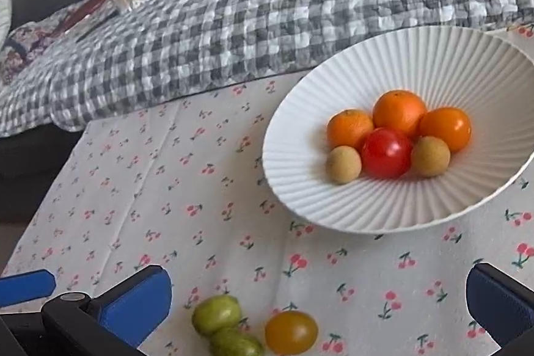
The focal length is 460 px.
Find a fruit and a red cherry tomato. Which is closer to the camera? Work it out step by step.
Fruit: at (293, 330), depth ≈ 25.8 cm
Red cherry tomato: at (385, 154), depth ≈ 31.2 cm
Depths: 25.8 < 31.2
Closer to the camera: fruit
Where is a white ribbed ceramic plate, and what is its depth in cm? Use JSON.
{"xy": [473, 71], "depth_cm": 34.7}
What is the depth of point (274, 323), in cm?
26.4
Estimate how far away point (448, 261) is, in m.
0.272
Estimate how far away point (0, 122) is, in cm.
72.3
